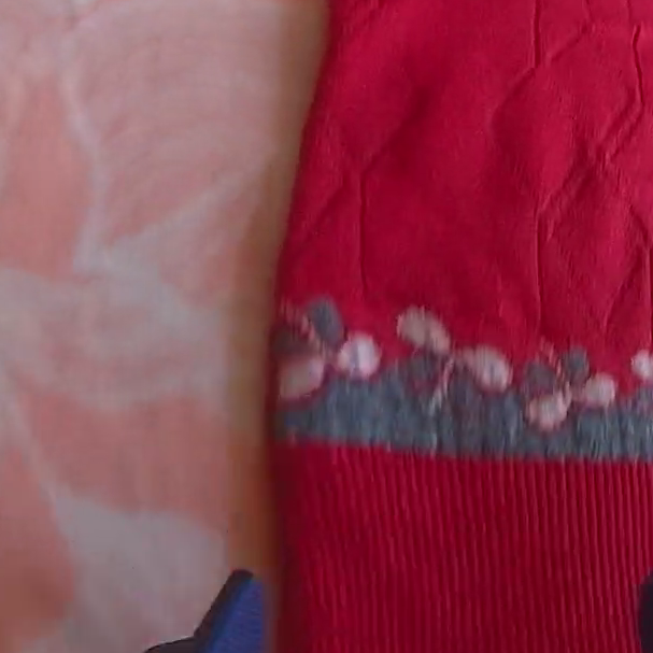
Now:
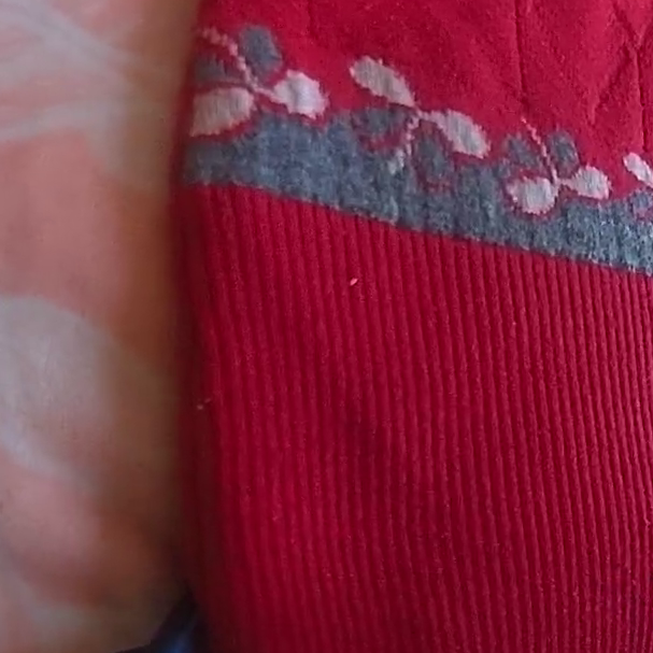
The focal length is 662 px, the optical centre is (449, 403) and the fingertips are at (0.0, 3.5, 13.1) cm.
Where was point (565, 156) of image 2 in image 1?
[577, 369]
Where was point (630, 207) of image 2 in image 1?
[635, 404]
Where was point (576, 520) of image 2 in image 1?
out of view
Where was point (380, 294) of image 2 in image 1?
[423, 510]
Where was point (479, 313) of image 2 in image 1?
[500, 516]
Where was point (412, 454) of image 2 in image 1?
[447, 629]
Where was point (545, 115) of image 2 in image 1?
[561, 336]
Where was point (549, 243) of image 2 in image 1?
[560, 450]
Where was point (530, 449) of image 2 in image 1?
[541, 616]
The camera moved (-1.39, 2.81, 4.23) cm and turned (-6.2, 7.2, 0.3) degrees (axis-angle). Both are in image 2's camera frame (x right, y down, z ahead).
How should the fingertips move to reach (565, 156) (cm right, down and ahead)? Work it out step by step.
Match in image 1: (577, 369)
Lens distortion: too large to triangulate
Estimated depth: about 14.5 cm
Right of the camera: about 2.7 cm
Down from the camera: about -5.8 cm
From the fingertips = (right, down, depth) - fingertips = (2.7, -5.8, 14.5) - (0.0, 3.5, 13.1) = (2.7, -9.3, 1.4) cm
Would the fingertips close on that exact spot? no
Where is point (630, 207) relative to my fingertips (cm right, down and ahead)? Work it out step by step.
Match in image 1: (635, 404)
Lens distortion: too large to triangulate
Estimated depth: about 15.6 cm
Right of the camera: about 4.5 cm
Down from the camera: about -4.9 cm
From the fingertips = (right, down, depth) - fingertips = (4.5, -4.9, 15.6) - (0.0, 3.5, 13.1) = (4.5, -8.4, 2.5) cm
Would the fingertips close on that exact spot? no
